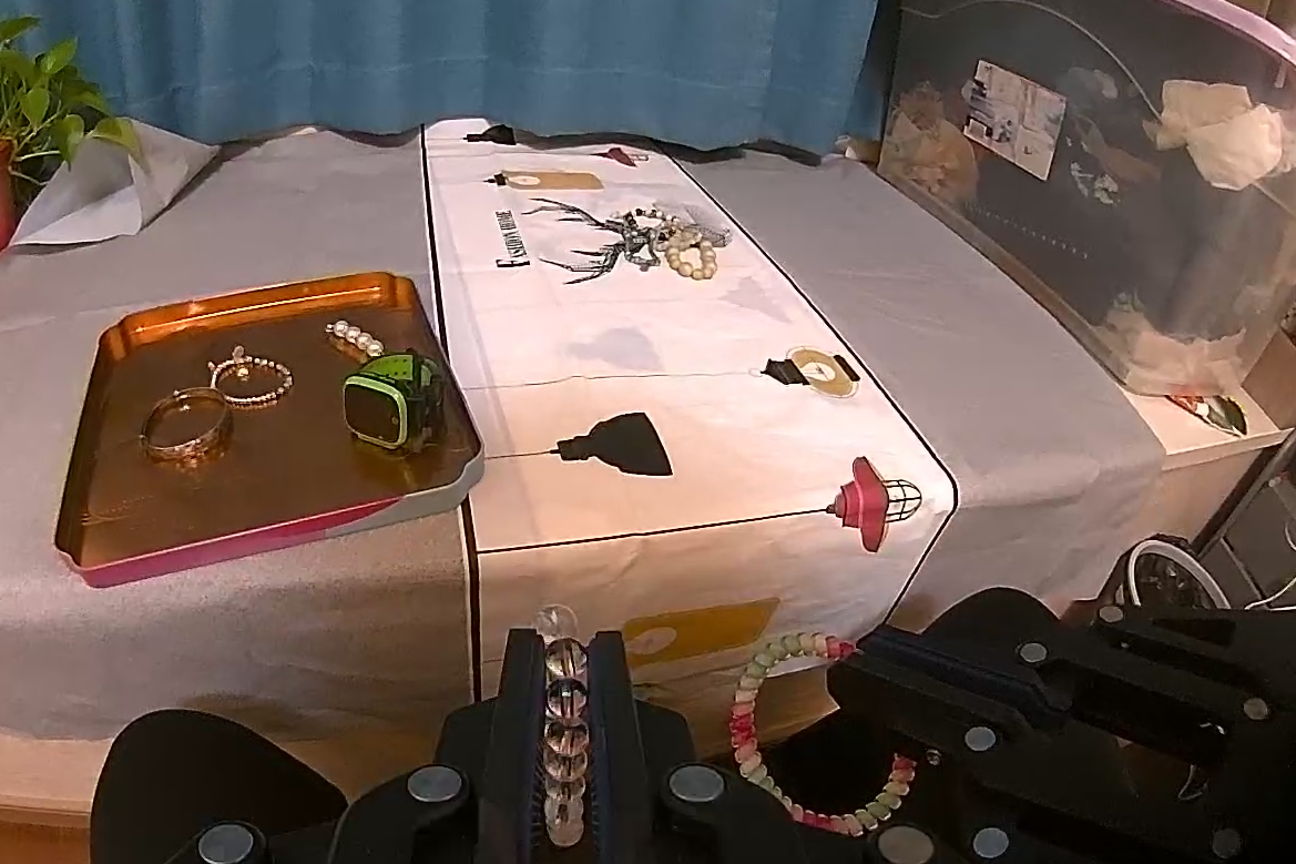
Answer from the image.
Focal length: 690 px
(1) Is it true that the part of the copper tray at (292, 478) is anywhere but the right half of the image? Return JSON.
Solution: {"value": "yes"}
(2) If the robot kept only the left half of the image, would the green watch at (390, 394) still be visible? Return JSON.
Solution: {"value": "yes"}
